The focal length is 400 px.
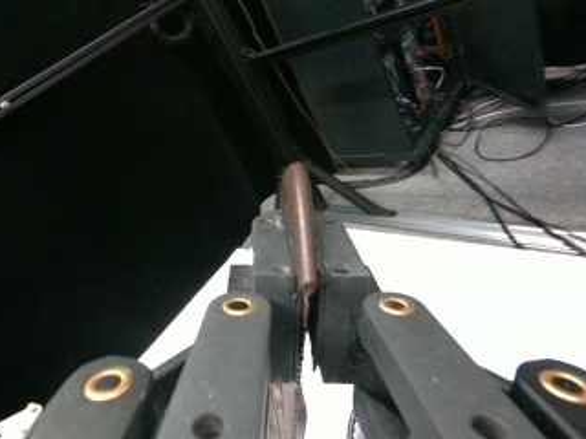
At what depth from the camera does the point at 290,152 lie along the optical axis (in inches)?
62.43

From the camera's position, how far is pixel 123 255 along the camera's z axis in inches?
48.92

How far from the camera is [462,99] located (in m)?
1.980

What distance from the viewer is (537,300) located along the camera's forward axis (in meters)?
0.407

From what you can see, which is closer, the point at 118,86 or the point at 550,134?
the point at 118,86

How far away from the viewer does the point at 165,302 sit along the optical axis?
1377 mm

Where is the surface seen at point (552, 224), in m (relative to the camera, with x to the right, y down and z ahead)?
(0.775, 0.014, 1.259)

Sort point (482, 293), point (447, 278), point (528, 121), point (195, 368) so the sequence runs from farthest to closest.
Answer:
point (528, 121) > point (447, 278) > point (482, 293) > point (195, 368)

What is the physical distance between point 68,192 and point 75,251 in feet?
0.576

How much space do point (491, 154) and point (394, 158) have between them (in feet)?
1.191

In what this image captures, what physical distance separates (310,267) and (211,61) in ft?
4.887

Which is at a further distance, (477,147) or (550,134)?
(477,147)

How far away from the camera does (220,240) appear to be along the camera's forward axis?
156.2cm

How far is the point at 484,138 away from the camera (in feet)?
5.644

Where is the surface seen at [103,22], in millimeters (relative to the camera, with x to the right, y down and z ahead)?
(-552, -575, 1109)

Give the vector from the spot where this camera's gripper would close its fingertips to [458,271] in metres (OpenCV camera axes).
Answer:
(0.192, 0.054, 0.365)

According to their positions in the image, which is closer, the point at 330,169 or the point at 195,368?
the point at 195,368

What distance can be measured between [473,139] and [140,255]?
1.417 metres

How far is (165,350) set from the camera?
56.3 centimetres

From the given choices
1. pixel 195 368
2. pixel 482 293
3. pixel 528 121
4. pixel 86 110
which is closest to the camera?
pixel 195 368

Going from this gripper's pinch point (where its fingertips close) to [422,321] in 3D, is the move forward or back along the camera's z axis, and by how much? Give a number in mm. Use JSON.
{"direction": "back", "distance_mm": 41}

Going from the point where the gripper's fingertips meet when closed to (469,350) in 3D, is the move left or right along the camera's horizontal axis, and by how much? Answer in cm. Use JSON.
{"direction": "right", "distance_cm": 16.4}

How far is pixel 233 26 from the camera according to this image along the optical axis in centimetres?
133.7

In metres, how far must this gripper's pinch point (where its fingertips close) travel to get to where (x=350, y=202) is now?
1.561

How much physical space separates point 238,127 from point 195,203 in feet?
1.172

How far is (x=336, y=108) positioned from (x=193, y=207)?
70.9cm

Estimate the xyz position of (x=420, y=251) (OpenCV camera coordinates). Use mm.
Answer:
(163, 41, 529)
